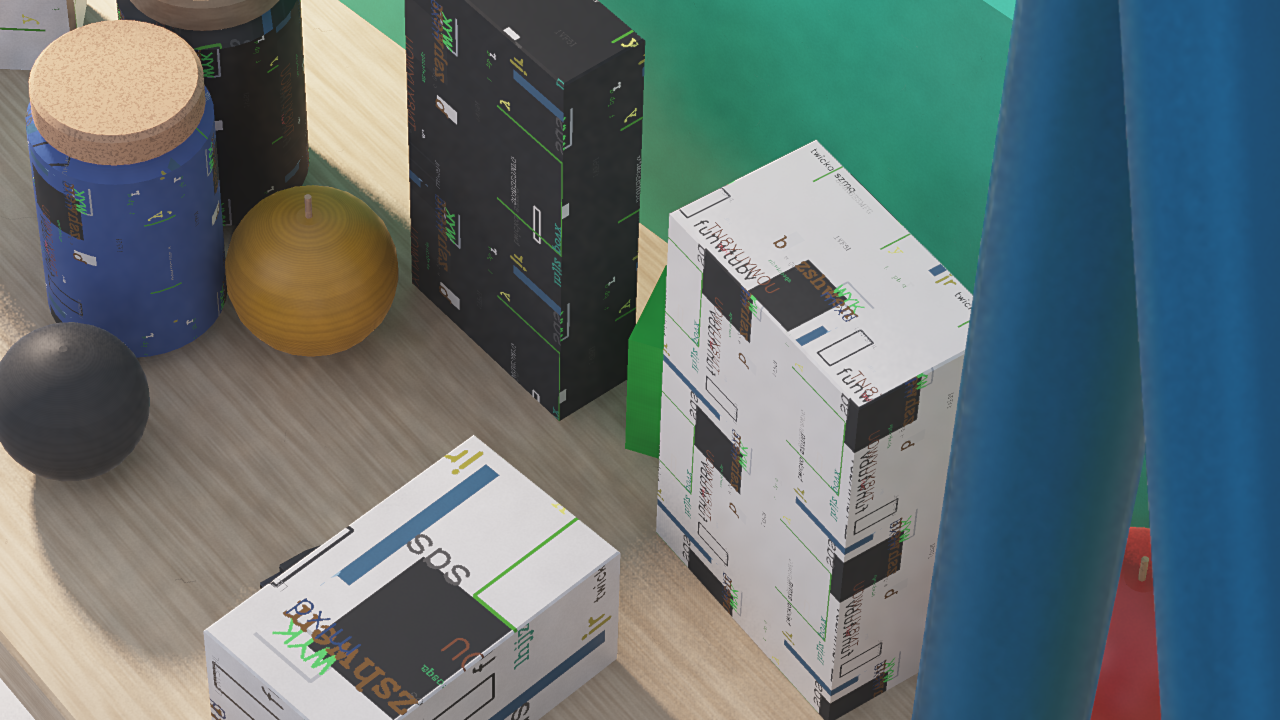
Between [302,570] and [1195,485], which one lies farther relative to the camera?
[302,570]

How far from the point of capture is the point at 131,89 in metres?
1.44

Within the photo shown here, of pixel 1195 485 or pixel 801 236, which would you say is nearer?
pixel 1195 485

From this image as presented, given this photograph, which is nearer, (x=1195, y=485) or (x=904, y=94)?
(x=1195, y=485)

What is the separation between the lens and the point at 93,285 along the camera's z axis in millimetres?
1482

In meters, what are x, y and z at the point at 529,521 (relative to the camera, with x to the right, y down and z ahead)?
(-0.037, 0.055, 1.392)

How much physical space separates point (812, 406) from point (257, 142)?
11.96 inches

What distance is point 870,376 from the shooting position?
51.06 inches

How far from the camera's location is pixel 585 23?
1390 millimetres

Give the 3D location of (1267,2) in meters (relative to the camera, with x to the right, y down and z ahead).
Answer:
(0.114, -0.065, 0.749)

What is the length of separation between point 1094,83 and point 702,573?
61.2 cm

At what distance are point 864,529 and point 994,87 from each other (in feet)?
0.50

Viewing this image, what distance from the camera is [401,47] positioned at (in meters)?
1.63

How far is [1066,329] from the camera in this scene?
91.7 centimetres

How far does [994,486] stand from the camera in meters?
0.97

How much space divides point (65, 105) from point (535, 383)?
200mm

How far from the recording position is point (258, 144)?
1527 millimetres
